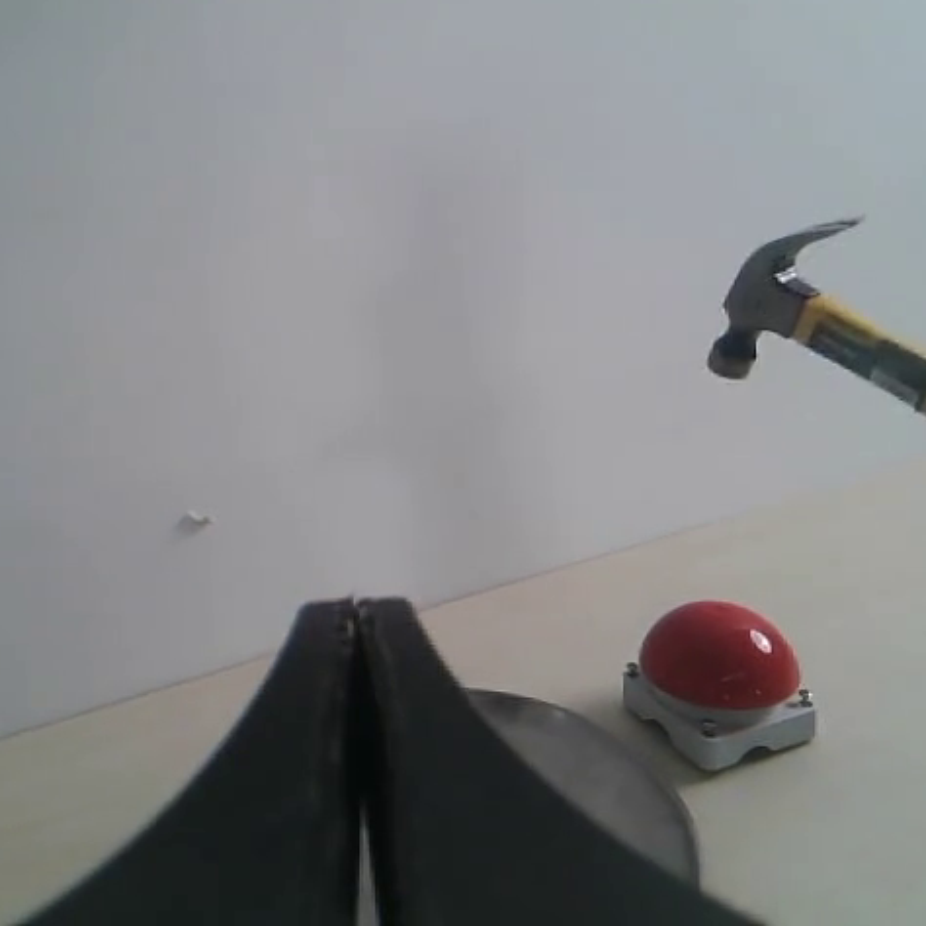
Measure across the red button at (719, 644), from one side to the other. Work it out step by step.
Physical span: about 6.5 cm
Edge pixels: (719, 602), (719, 708)
Apparent span = 708 - 602 = 106 px
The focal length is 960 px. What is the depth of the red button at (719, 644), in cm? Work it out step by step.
Depth = focal length * physical span / apparent span = 960 * 6.5 / 106 = 58.9 cm
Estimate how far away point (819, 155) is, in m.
0.78
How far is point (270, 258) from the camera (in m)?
0.64
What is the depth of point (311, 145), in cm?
63.0
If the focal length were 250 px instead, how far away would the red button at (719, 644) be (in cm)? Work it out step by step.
Depth = focal length * physical span / apparent span = 250 * 6.5 / 106 = 15.3 cm
